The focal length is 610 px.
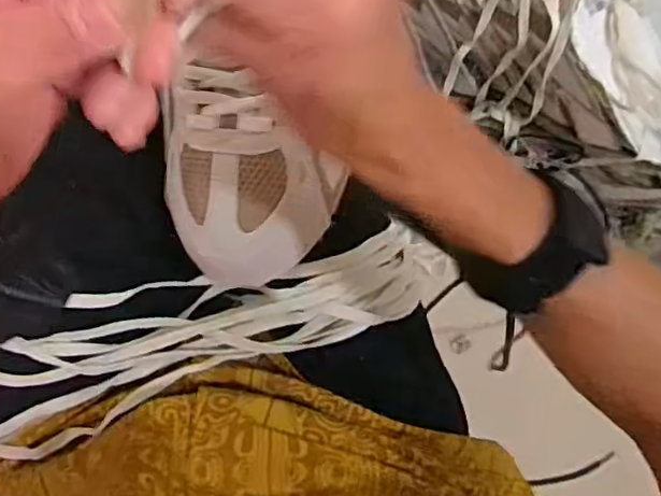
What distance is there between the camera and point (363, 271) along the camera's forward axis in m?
0.39

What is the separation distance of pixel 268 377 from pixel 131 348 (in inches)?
3.44

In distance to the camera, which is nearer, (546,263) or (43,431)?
(546,263)

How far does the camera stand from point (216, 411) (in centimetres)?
35.4

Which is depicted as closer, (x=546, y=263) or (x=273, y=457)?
(x=546, y=263)

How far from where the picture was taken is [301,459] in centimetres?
35.9

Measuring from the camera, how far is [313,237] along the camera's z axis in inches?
14.44

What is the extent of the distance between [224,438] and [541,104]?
467 millimetres

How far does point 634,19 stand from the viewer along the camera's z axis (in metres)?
0.65

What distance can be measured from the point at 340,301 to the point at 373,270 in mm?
28

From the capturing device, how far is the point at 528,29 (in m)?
0.58

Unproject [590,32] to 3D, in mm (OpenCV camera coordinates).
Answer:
(243, -212, 642)

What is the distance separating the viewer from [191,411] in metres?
0.35

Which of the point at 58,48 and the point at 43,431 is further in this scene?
the point at 43,431

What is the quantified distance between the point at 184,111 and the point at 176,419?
0.578 ft

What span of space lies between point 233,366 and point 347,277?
0.09 meters

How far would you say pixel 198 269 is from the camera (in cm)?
38.2

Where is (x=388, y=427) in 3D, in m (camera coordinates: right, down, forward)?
(0.028, 0.101, 0.386)

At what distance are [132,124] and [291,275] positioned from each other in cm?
20.6

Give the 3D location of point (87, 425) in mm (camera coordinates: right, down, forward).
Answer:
(-153, 111, 377)

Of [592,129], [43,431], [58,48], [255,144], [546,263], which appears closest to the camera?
[58,48]

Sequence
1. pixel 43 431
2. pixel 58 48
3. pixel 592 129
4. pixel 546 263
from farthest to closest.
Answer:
1. pixel 592 129
2. pixel 43 431
3. pixel 546 263
4. pixel 58 48

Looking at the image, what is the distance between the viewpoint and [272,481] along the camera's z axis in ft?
1.15
